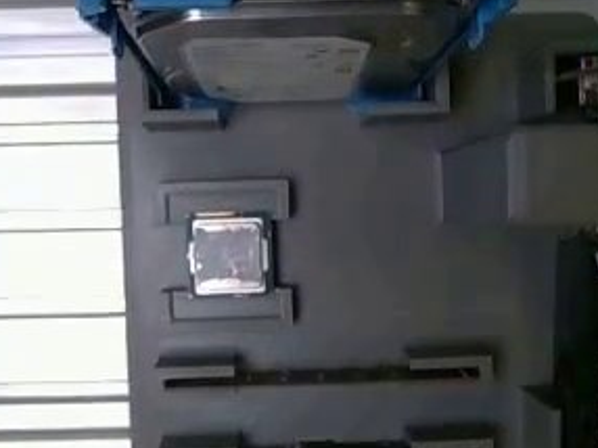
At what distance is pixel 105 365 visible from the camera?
37.3 cm

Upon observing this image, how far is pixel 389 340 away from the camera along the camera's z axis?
14.53 inches

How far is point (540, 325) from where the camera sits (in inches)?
14.59

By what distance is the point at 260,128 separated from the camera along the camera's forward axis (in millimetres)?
364

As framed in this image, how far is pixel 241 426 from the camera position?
36.6 centimetres

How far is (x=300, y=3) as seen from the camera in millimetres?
221

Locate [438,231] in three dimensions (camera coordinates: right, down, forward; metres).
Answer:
(0.062, 0.003, 0.369)

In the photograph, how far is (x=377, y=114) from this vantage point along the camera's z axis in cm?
33.4

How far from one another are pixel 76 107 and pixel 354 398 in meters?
0.180

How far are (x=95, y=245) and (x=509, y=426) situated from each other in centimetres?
20.3

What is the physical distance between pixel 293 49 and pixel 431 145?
0.408 ft

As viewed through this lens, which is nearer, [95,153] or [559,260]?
[559,260]

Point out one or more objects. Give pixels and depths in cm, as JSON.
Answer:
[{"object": "ram", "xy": [596, 363], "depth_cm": 30.4}, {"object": "grey fixture", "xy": [341, 275], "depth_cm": 36.8}]

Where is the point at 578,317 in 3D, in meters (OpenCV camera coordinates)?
(0.108, 0.036, 0.320)

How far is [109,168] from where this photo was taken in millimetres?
371

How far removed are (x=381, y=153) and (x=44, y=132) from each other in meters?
0.151

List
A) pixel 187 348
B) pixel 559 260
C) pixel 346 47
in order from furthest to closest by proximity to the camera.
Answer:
pixel 187 348
pixel 559 260
pixel 346 47

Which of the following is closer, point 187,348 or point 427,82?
point 427,82
